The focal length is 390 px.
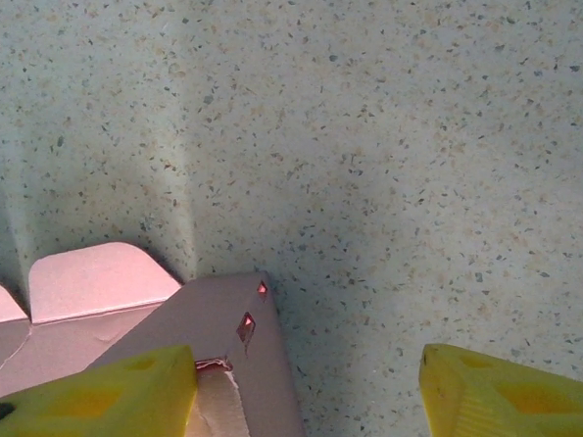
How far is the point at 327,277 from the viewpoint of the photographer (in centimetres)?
18.8

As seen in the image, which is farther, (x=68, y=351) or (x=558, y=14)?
(x=68, y=351)

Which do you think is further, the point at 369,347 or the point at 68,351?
the point at 68,351

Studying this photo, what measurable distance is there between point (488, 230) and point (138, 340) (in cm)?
15.1

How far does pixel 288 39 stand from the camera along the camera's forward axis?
0.586 ft

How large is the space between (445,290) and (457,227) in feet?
0.10

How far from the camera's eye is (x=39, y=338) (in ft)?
0.72

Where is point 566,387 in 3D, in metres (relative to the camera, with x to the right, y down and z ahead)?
(0.049, 0.030, 0.066)

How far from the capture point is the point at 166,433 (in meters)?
0.08

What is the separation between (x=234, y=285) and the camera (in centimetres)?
17.1

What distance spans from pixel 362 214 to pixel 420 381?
98 millimetres

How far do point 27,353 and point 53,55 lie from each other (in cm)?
16.7

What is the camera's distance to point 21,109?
0.681 ft

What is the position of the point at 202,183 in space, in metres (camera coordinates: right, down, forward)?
(-0.045, -0.017, 0.194)

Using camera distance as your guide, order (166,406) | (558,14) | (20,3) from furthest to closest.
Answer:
1. (20,3)
2. (558,14)
3. (166,406)

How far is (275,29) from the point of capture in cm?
17.9

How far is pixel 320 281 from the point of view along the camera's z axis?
0.19 metres

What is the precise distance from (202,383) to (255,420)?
0.075 ft

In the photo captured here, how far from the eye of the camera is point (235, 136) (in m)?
0.19

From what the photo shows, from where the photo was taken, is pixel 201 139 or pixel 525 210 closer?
pixel 525 210

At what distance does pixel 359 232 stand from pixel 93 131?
0.15m

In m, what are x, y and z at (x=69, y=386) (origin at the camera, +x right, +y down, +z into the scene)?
(-0.041, 0.031, 0.071)

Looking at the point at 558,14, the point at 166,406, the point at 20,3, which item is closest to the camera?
the point at 166,406
